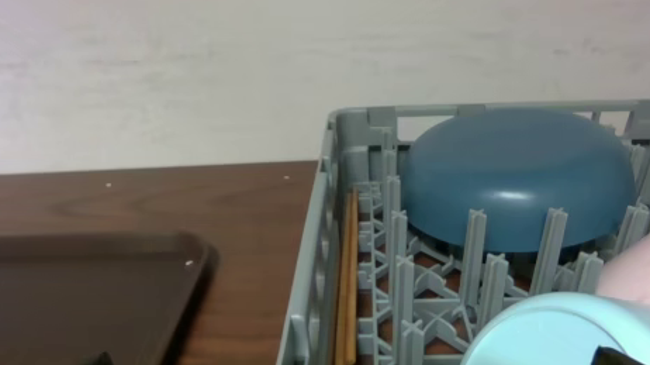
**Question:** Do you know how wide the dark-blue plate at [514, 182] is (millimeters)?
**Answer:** 180

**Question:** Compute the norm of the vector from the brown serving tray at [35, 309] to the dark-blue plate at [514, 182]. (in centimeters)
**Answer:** 39.1

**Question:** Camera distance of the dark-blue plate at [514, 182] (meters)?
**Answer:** 0.331

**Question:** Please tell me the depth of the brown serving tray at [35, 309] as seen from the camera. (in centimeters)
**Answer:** 36.9

